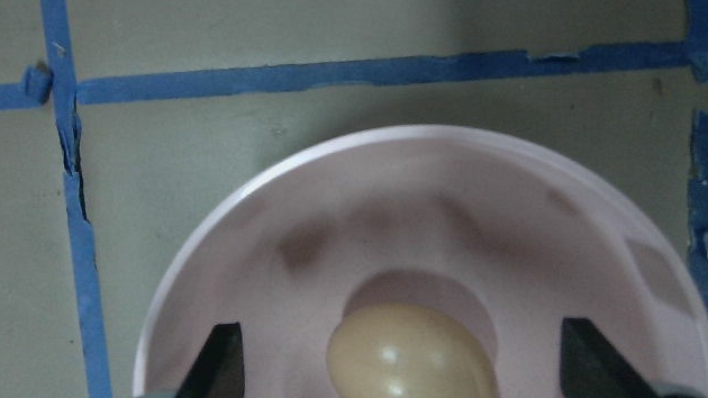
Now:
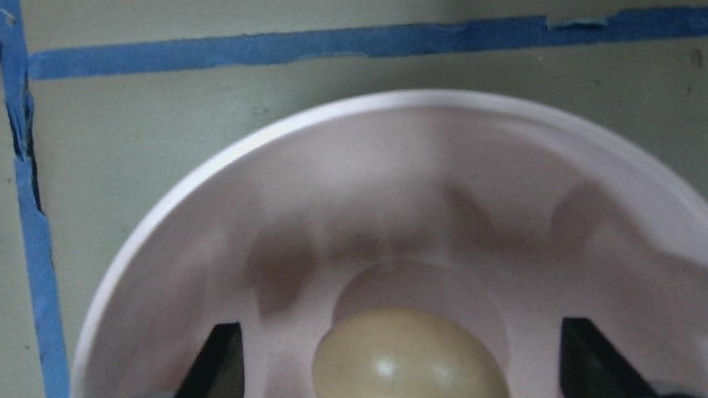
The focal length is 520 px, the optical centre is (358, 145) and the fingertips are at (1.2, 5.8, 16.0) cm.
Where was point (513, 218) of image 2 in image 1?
[499, 228]
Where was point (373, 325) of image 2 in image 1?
[377, 319]
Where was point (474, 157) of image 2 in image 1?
[466, 175]
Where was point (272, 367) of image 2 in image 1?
[290, 358]
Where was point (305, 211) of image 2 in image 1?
[319, 220]
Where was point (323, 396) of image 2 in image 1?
[336, 384]
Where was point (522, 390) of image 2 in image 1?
[508, 378]
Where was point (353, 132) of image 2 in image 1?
[362, 157]
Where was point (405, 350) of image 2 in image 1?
[406, 339]
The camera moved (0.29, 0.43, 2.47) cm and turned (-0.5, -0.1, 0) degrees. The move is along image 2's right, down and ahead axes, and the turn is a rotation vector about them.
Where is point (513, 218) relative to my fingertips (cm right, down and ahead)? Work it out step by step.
Match in image 1: (499, 228)
Lens distortion: small
With the camera's turn undone = (499, 228) rotated by (0.5, 0.1, 0) degrees = (500, 223)
Disparity in x = 500 - 513 = -13 px
Pixels from centre = 500 - 358 = 142 px
Depth = (focal length * move right - pixels from centre * move ahead) / disparity = (520 * 0.29 - 142 * 2.47) / (-13) = (150.8 - 350.74) / (-13) = -199.94 / (-13) = 15.4 cm
Right of the camera = (x - centre x) * depth / focal length = (513 - 358) * 15.4 / 520 = 4.6 cm
Down from the camera = (y - centre y) * depth / focal length = (218 - 145) * 15.4 / 520 = 2.2 cm
Offset = (right, down, depth) - fingertips = (4.6, 2.2, 15.4) - (1.2, 5.8, 16.0) = (3.4, -3.6, -0.6) cm
Between the fingers? no
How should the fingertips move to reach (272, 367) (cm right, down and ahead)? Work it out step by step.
Match in image 1: (290, 358)
Lens distortion: small
With the camera's turn undone = (290, 358) rotated by (0.5, 0.1, 0) degrees = (291, 353)
Disparity in x = 291 - 272 = 19 px
Pixels from centre = 291 - 358 = -67 px
Depth = (focal length * move right - pixels from centre * move ahead) / disparity = (520 * 0.29 - (-67) * 2.47) / 19 = (150.8 - (-165.49)) / 19 = 316.29 / 19 = 16.6 cm
Right of the camera = (x - centre x) * depth / focal length = (272 - 358) * 16.6 / 520 = -2.7 cm
Down from the camera = (y - centre y) * depth / focal length = (367 - 145) * 16.6 / 520 = 7.1 cm
Offset = (right, down, depth) - fingertips = (-2.7, 7.1, 16.6) - (1.2, 5.8, 16.0) = (-3.9, 1.3, 0.6) cm
Between the fingers? maybe
